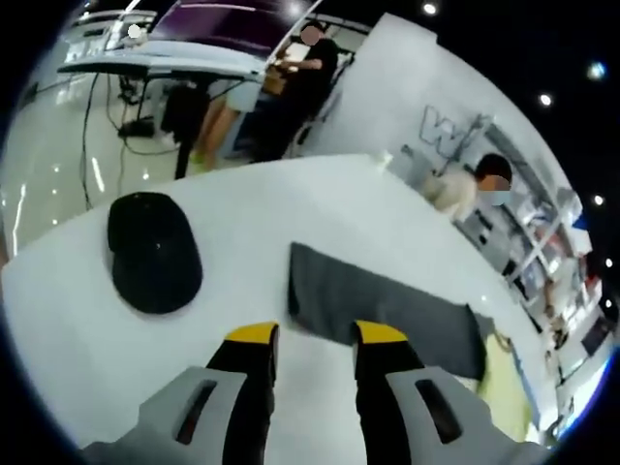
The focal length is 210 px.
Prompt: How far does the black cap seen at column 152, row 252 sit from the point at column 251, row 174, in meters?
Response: It comes to 0.199 meters.

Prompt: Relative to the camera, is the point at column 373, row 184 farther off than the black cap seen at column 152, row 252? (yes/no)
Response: yes

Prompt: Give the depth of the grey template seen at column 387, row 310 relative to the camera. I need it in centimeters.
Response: Looks like 19.5 centimeters.

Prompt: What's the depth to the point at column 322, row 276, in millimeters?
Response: That's 188 millimeters.

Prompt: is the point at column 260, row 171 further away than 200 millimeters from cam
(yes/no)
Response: yes

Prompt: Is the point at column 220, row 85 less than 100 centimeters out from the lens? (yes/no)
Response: no

